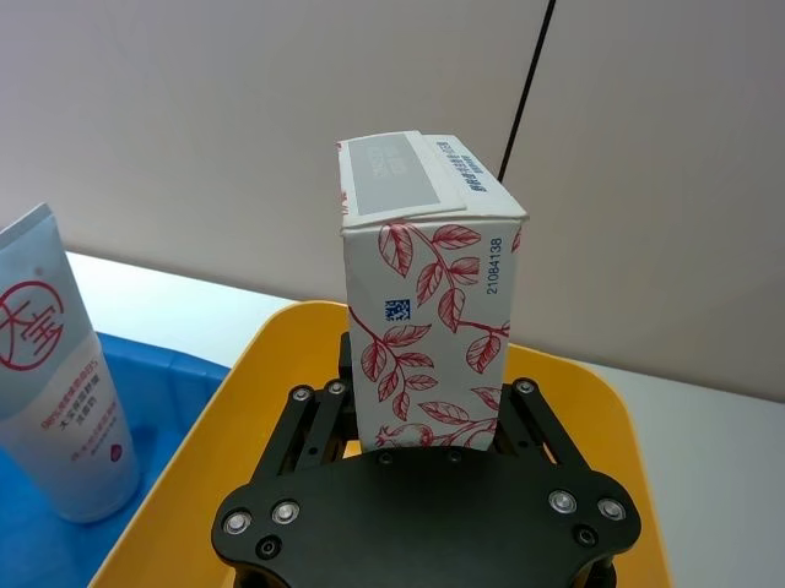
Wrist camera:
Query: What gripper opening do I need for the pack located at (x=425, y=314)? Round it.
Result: 4 cm.
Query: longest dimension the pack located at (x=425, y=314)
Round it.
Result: 9 cm.
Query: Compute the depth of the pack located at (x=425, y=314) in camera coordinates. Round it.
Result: 10 cm.
